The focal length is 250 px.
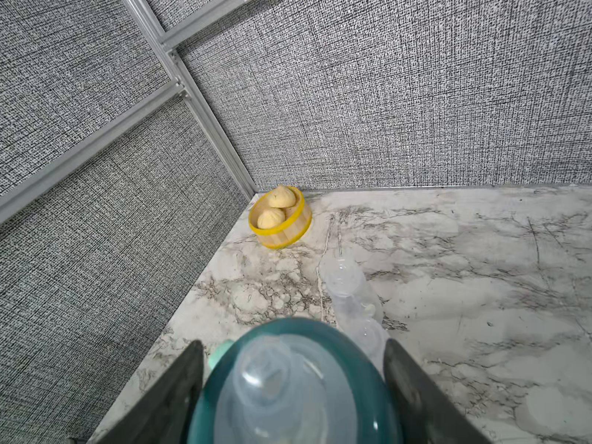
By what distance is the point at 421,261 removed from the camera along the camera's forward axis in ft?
1.575

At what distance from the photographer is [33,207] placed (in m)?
0.484

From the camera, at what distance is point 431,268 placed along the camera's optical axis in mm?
464

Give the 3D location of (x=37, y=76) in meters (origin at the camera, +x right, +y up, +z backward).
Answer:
(-0.511, 0.269, -0.480)

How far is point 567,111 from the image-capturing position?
39.3 cm

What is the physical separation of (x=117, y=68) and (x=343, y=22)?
0.538 m

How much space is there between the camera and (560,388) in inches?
12.05

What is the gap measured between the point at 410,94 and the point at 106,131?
2.199 ft

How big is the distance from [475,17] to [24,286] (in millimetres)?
899

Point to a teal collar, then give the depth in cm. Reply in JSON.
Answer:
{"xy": [218, 404], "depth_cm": 7.6}

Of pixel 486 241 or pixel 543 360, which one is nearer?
pixel 543 360

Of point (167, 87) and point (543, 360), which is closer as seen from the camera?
point (543, 360)

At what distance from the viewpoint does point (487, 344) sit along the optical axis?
36.0 centimetres

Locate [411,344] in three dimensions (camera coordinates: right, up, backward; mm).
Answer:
(182, -180, -397)

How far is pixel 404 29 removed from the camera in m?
0.423

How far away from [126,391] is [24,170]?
0.473 m

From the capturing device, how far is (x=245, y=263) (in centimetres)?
67.6

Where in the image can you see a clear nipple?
[278, 380]

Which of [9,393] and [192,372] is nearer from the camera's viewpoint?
[192,372]
